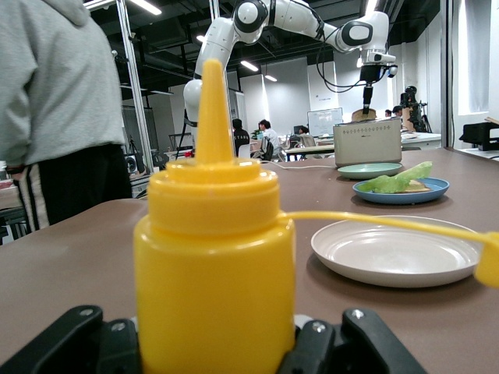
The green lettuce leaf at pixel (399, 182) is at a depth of 640 mm.
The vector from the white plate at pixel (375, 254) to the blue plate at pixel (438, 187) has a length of 383 mm.
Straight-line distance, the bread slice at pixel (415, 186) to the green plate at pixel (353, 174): 290 mm.
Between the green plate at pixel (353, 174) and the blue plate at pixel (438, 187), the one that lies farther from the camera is the green plate.
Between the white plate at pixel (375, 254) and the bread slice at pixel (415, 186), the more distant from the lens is the bread slice.
